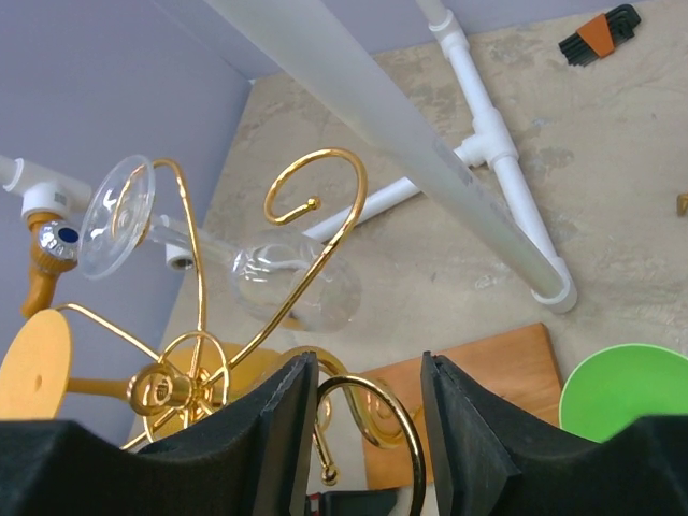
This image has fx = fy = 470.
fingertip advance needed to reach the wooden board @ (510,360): 15.0cm.
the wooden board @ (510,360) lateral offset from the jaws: 12.6cm right.
